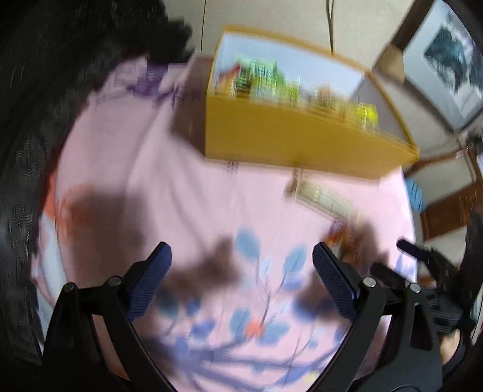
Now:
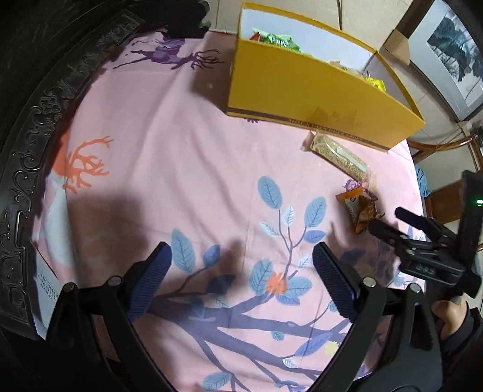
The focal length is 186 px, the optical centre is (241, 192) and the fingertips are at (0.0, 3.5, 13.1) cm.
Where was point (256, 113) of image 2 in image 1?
[236, 156]
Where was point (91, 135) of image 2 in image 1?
[76, 181]
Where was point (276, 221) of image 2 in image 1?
[254, 271]
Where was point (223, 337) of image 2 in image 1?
[207, 372]
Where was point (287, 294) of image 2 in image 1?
[265, 336]
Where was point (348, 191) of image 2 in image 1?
[330, 237]
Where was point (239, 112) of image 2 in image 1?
[219, 155]
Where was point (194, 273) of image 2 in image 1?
[178, 319]
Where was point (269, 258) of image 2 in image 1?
[247, 306]
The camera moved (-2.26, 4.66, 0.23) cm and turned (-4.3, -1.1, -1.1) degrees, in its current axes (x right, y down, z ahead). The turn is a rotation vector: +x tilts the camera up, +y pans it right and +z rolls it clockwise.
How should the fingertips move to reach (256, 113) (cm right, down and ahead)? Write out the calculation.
Same point in image 1: (236, 156)
Lens distortion: too large to triangulate
Estimated depth ≈ 23.8 cm
Right of the camera ≈ 2.1 cm
Down from the camera ≈ -10.7 cm
From the fingertips = (right, down, depth) − fingertips = (2.1, -10.7, 23.8) − (0.0, 3.5, 13.1) = (2.1, -14.2, 10.7) cm
Between the fingers? no
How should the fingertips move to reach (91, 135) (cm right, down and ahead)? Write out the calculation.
Same point in image 1: (76, 181)
Lens distortion: too large to triangulate
Estimated depth ≈ 19.6 cm
Right of the camera ≈ -21.9 cm
Down from the camera ≈ -8.2 cm
From the fingertips = (right, down, depth) − fingertips = (-21.9, -8.2, 19.6) − (0.0, 3.5, 13.1) = (-21.9, -11.7, 6.5) cm
Between the fingers? no
